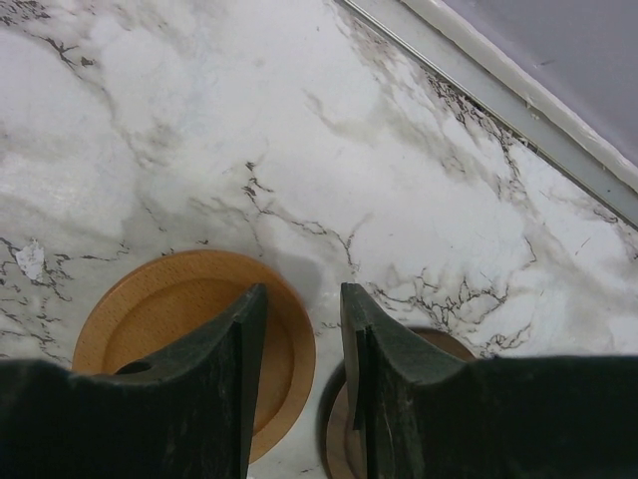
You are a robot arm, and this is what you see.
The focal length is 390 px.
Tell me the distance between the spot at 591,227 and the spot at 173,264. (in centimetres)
Estimated: 22.5 centimeters.
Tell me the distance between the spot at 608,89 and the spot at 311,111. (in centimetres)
Estimated: 15.8 centimeters.
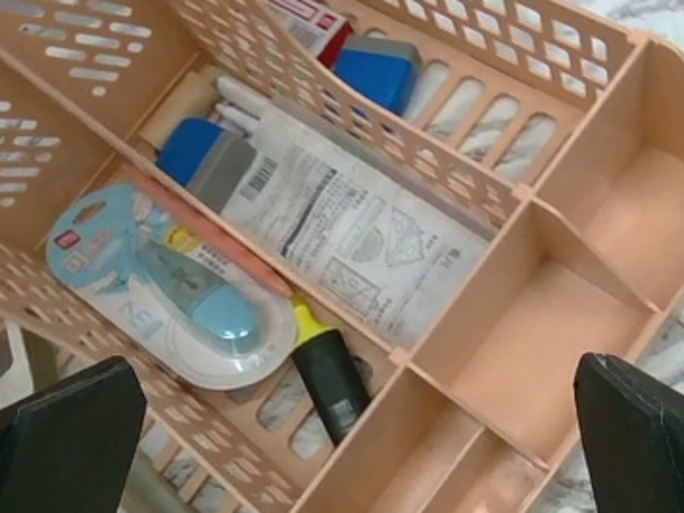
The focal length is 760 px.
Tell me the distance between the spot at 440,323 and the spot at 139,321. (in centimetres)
Estimated: 18.5 centimeters.
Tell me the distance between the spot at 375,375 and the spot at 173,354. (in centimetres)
Estimated: 10.4 centimeters.
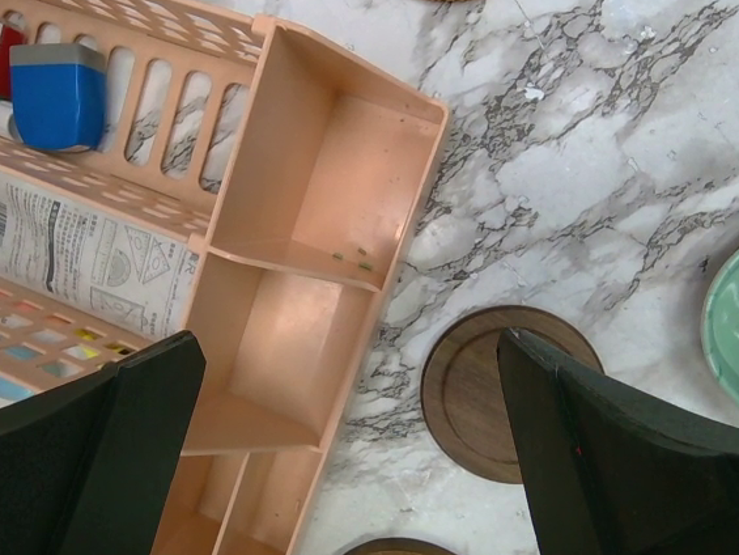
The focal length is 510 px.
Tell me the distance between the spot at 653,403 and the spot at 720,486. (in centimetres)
Estimated: 3.5 centimeters.
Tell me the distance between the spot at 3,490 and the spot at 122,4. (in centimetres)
Estimated: 21.6 centimeters.
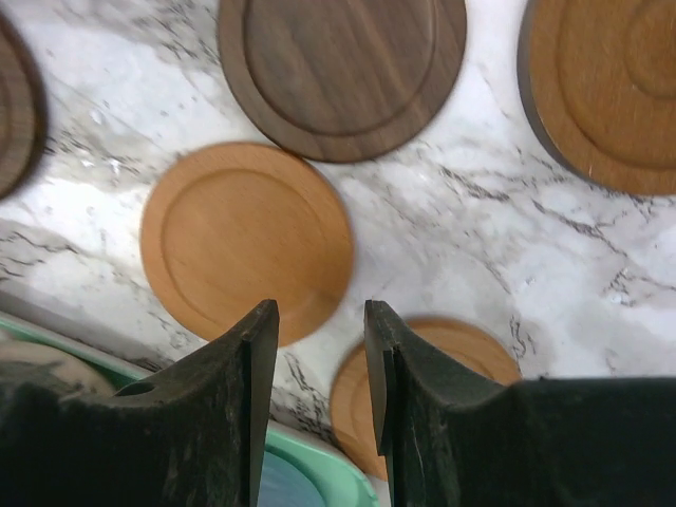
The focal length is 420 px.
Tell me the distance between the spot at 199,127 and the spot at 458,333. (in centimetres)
Estimated: 13.8 centimeters.
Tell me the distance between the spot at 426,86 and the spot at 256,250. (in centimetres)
Estimated: 9.2 centimeters.
